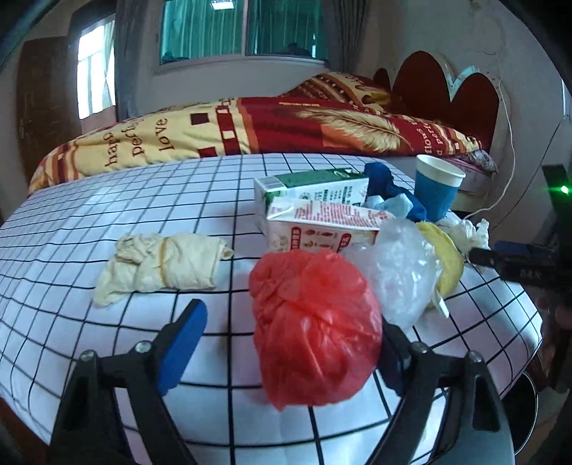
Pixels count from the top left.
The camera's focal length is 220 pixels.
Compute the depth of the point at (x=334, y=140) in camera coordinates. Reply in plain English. The distance between the lens and the point at (x=334, y=140) is 47.5 cm.
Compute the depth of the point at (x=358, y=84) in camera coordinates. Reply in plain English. The distance between the lens and the point at (x=358, y=84) is 108.0 cm.
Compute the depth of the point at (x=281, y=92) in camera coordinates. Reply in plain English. The distance between the lens and the point at (x=281, y=92) is 154.7 cm.
